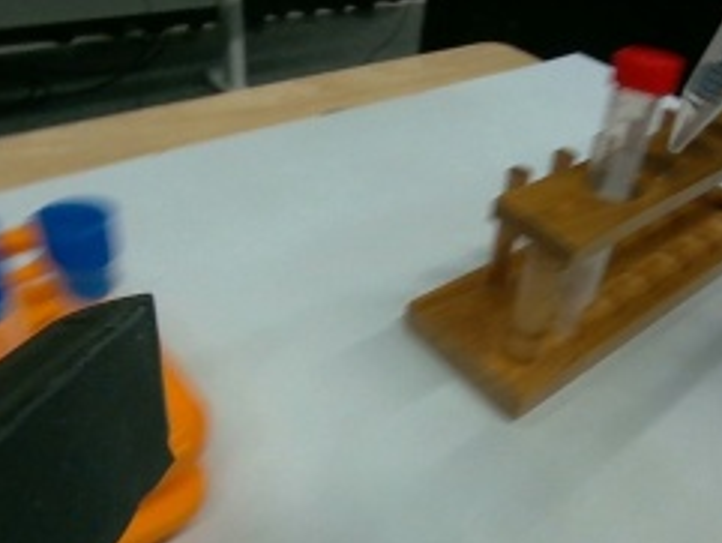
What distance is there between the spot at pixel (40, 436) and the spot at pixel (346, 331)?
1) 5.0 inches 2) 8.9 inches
2

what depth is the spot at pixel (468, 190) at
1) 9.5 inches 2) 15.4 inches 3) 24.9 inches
2

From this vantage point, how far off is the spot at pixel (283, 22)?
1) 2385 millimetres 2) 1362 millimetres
1

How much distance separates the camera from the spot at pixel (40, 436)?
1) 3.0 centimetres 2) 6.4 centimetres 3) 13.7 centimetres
2

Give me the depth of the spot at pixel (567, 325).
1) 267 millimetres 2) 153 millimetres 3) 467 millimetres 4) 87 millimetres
1

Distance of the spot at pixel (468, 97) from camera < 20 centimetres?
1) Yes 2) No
2

